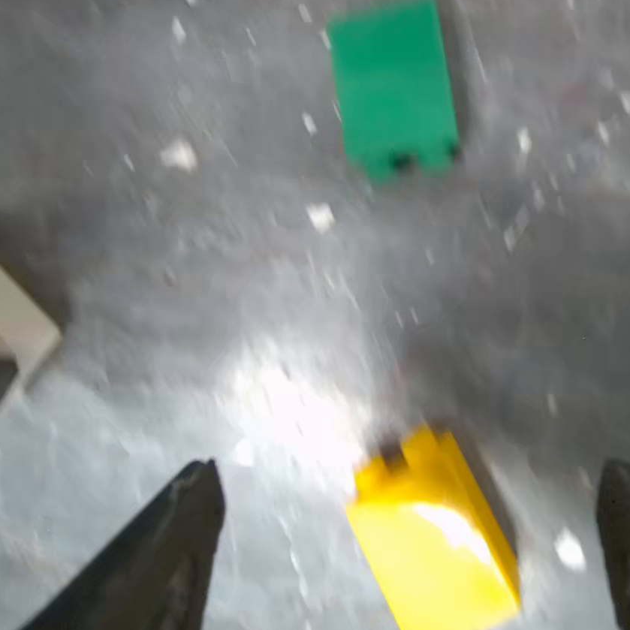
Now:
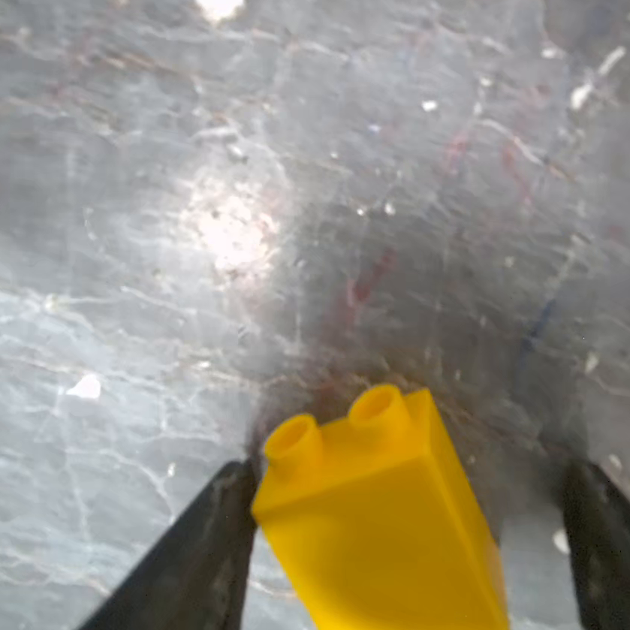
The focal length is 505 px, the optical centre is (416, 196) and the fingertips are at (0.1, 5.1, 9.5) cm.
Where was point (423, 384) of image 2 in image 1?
[447, 426]
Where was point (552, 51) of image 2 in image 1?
[489, 221]
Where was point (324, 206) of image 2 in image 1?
[379, 320]
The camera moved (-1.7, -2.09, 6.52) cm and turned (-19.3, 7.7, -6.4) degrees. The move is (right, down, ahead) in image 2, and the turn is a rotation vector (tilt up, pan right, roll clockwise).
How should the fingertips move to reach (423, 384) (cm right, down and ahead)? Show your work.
Same point in image 1: (447, 426)
Lens distortion: small
Without the rotation = (447, 426) rotated by (19.3, -7.7, 6.4) degrees = (364, 241)
Disparity in y = 241 − 384 = -143 px
Pixels from centre = 241 − 196 = 45 px
Depth = (focal length × move down − pixels from centre × move ahead) ÷ disparity = (505 × (-2.09) − 45 × 6.52) ÷ (-143) = (-1055.45 − 293.4) ÷ (-143) = -1348.85 ÷ (-143) = 9.4 cm
Right of the camera ≈ 0.1 cm
Down from the camera ≈ 3.3 cm
From the fingertips = (right, down, depth) − fingertips = (0.1, 3.3, 9.4) − (0.1, 5.1, 9.5) = (0.0, -1.8, -0.1) cm
Is that point where the fingertips would close? maybe
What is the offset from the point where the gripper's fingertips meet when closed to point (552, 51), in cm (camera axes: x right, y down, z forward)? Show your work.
Same point in image 1: (489, 221)
Lens distortion: small
Without the rotation = (489, 221) rotated by (19.3, -7.7, 6.4) degrees = (428, 52)
Disparity in x = 428 − 552 = -124 px
Pixels from centre = 428 − 416 = 12 px
Depth = (focal length × move right − pixels from centre × move ahead) ÷ disparity = (505 × (-1.7) − 12 × 6.52) ÷ (-124) = (-858.5 − 78.24) ÷ (-124) = -936.74 ÷ (-124) = 7.6 cm
Right of the camera ≈ 2.0 cm
Down from the camera ≈ -2.0 cm
From the fingertips = (right, down, depth) − fingertips = (2.0, -2.0, 7.6) − (0.1, 5.1, 9.5) = (1.9, -7.1, -1.9) cm
Is that point where the fingertips would close? no
